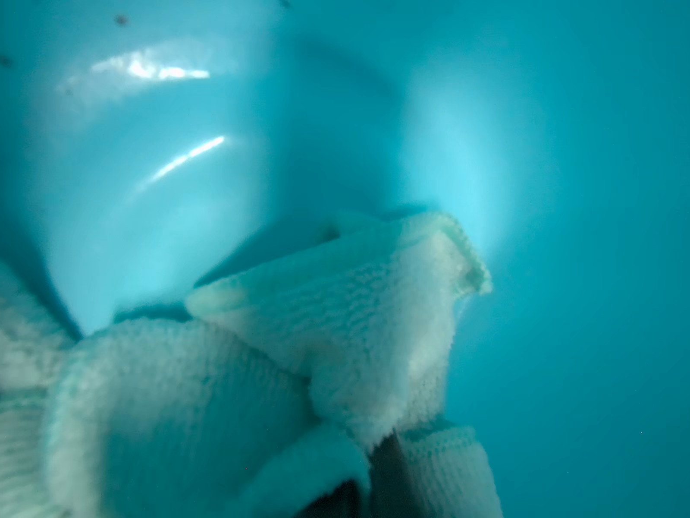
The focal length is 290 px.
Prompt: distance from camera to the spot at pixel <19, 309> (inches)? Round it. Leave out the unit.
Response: 3

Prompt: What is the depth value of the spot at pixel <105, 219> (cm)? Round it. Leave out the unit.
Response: 8

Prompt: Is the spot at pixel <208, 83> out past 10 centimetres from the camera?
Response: No

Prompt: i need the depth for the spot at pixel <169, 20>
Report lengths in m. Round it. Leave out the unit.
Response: 0.06

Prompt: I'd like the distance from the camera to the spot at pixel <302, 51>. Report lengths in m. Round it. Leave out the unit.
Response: 0.07

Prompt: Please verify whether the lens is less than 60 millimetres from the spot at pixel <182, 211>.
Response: No

